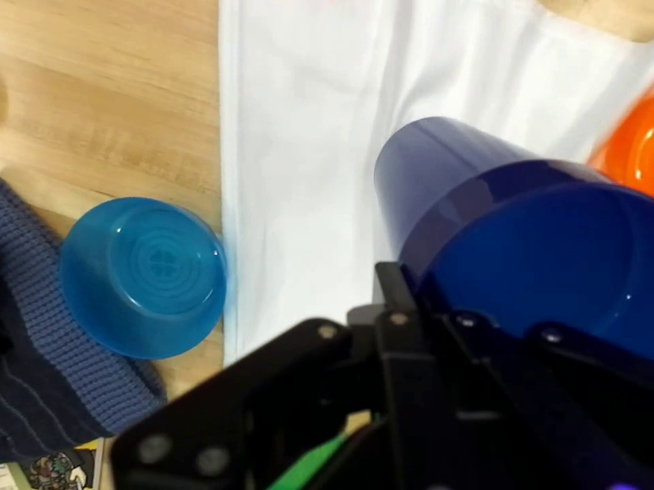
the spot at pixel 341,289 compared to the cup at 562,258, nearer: The cup at 562,258
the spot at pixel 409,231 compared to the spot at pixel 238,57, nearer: The spot at pixel 409,231
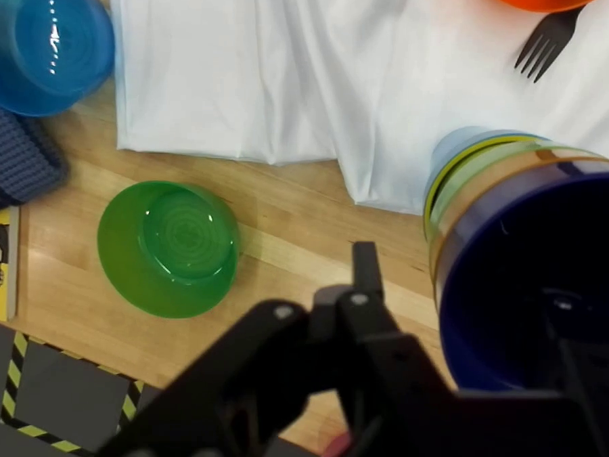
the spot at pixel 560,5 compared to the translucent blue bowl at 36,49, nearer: The spot at pixel 560,5
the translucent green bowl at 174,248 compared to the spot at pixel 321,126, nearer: The spot at pixel 321,126
